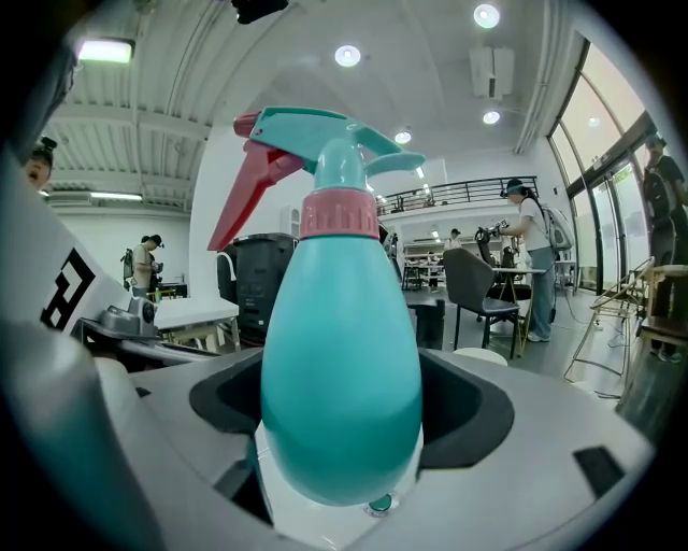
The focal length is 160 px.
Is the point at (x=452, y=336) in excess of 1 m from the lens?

Yep.

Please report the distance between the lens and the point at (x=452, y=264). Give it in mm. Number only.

1004

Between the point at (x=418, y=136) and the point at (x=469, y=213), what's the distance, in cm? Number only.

307.8

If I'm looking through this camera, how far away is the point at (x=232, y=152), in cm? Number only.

136.6

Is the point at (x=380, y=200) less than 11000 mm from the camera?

Yep.

